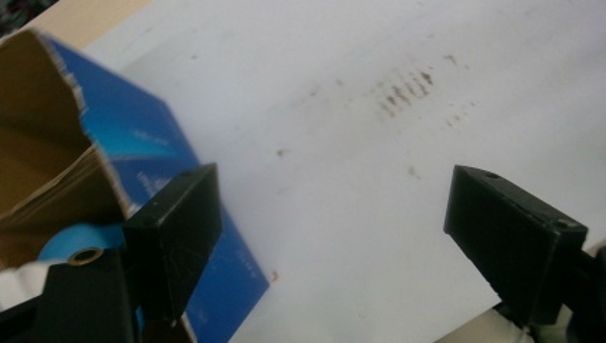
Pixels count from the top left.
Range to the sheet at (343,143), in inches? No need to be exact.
about 13 in

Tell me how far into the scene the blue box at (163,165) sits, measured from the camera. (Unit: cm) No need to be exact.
about 26 cm

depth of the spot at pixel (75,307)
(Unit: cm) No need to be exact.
about 5 cm

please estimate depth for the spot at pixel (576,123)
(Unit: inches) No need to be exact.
about 13 in

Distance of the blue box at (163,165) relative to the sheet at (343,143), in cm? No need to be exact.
about 18 cm

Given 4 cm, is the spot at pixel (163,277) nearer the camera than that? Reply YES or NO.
NO

